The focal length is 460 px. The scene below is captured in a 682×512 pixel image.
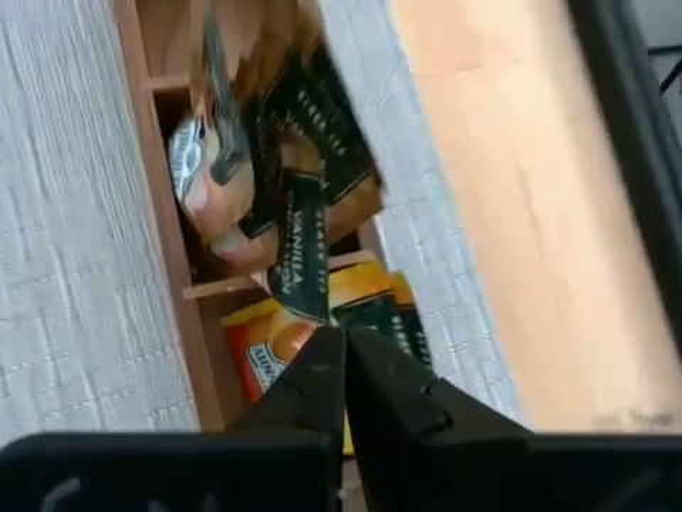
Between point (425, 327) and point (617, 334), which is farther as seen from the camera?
point (617, 334)

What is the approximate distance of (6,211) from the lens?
18.1 centimetres

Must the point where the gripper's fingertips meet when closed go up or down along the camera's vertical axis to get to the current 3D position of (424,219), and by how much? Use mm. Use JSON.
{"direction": "up", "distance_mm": 37}

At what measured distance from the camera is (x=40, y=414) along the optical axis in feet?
0.572

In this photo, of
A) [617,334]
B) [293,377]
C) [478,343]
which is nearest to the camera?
[293,377]

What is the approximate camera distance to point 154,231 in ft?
0.646

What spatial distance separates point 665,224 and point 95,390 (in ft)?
0.955

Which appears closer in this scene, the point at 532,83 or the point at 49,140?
the point at 49,140

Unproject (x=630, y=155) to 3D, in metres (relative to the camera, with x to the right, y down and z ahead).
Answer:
(0.156, -0.054, 0.264)

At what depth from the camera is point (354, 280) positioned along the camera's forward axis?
0.162 meters

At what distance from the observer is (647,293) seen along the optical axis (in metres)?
0.262

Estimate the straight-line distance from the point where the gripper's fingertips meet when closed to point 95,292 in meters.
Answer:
0.130

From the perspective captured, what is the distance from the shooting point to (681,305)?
0.256m

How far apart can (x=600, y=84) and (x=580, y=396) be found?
17.0 cm

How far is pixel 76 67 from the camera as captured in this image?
19.7 cm

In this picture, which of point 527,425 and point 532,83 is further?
point 532,83

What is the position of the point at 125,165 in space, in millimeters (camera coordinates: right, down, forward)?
(-97, -40, 197)

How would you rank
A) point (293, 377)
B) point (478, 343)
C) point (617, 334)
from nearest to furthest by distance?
point (293, 377) < point (478, 343) < point (617, 334)

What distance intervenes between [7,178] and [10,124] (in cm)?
2.4

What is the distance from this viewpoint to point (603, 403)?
0.800 ft

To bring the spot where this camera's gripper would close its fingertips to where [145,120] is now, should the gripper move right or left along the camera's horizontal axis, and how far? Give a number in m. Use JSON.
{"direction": "left", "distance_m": 0.071}

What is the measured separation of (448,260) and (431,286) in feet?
0.053

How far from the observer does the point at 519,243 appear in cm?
24.5

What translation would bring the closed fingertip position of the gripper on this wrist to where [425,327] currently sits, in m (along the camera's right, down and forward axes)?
(0.039, 0.015, 0.114)

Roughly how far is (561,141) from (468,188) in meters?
0.066

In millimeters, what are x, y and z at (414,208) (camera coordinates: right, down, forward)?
(35, -24, 232)

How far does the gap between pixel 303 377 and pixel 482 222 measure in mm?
187
